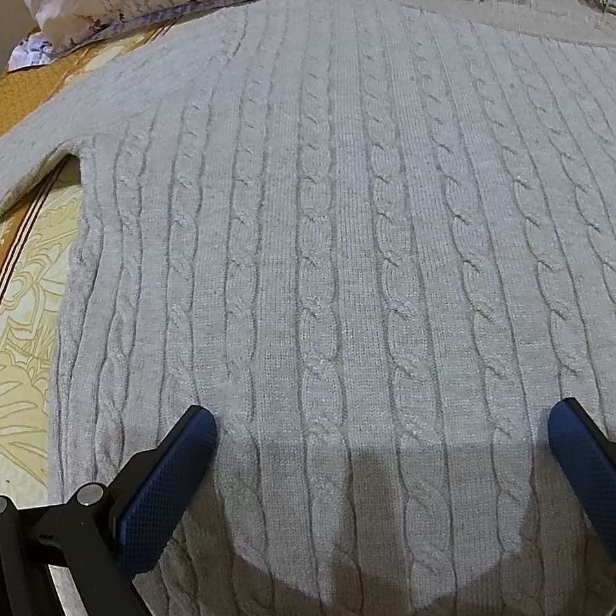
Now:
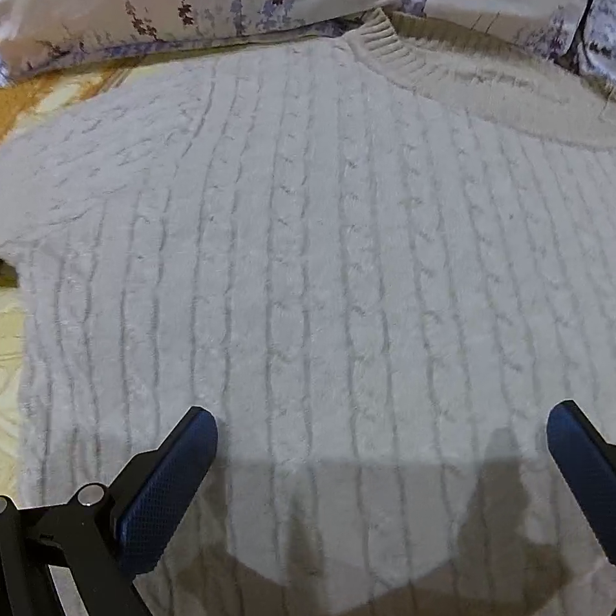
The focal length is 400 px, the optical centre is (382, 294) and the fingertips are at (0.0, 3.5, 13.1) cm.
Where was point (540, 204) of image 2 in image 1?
[540, 81]
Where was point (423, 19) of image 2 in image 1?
out of view
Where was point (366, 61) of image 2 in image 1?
out of view
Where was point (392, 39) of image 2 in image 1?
out of view
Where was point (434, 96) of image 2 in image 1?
[439, 12]
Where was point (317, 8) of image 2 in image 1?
out of view
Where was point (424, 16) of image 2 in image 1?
out of view
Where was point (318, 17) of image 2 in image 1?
out of view
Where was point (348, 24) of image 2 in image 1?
out of view
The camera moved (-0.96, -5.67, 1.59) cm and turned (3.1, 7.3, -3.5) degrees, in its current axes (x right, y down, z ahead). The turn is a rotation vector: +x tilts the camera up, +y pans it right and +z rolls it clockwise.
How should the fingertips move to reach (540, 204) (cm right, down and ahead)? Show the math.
In image 1: (540, 81)
Lens distortion: too large to triangulate
Depth: about 17.9 cm
Right of the camera: about 7.6 cm
Down from the camera: about -4.3 cm
From the fingertips = (right, down, depth) - fingertips = (7.6, -4.3, 17.9) - (0.0, 3.5, 13.1) = (7.6, -7.8, 4.8) cm
If I closed now, would that point be between the fingertips? no
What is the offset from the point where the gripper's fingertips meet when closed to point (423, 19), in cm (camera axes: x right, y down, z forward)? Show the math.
In image 1: out of view, so can't triangulate
Depth: about 21.4 cm
Right of the camera: about 2.6 cm
Down from the camera: about -17.9 cm
From the fingertips = (right, down, depth) - fingertips = (2.6, -17.9, 21.4) - (0.0, 3.5, 13.1) = (2.6, -21.4, 8.3) cm
If I closed now, would that point be between the fingertips? no
